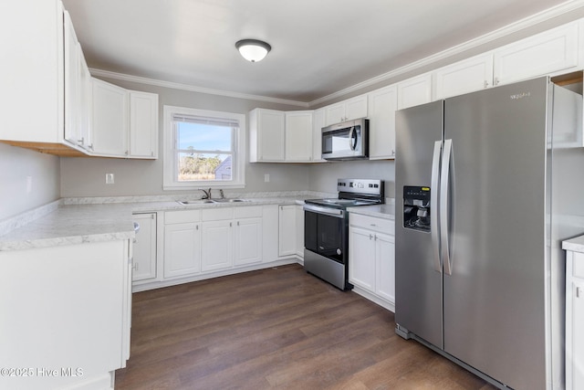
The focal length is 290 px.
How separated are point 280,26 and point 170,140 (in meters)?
2.15

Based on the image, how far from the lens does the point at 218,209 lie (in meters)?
3.51

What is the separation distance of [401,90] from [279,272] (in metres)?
2.54

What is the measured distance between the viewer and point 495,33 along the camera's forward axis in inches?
95.8

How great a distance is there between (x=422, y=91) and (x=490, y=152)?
1213 millimetres

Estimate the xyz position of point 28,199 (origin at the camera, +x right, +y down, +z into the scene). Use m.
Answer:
(-1.87, 0.03, 2.08)

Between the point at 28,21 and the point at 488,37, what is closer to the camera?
the point at 28,21

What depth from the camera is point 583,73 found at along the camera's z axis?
179 cm

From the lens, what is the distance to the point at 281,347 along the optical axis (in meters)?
2.14

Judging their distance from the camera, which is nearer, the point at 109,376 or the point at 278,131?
the point at 109,376

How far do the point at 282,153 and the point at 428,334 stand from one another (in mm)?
2880

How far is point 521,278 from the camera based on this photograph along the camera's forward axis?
5.15 ft

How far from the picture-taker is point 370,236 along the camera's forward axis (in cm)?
282

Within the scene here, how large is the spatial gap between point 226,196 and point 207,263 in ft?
3.43

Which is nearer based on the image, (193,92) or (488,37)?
(488,37)

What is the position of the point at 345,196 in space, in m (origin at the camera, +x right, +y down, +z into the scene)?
(0.72, 0.02, 3.92)

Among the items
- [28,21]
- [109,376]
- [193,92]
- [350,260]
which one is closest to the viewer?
[28,21]

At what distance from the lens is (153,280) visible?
320 centimetres

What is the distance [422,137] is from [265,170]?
9.03 feet

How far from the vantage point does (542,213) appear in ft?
4.89

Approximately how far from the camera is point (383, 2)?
2.04 meters

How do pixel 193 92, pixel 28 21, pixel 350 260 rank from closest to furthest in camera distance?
1. pixel 28 21
2. pixel 350 260
3. pixel 193 92

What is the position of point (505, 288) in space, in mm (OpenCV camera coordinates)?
(1197, 523, 1642)
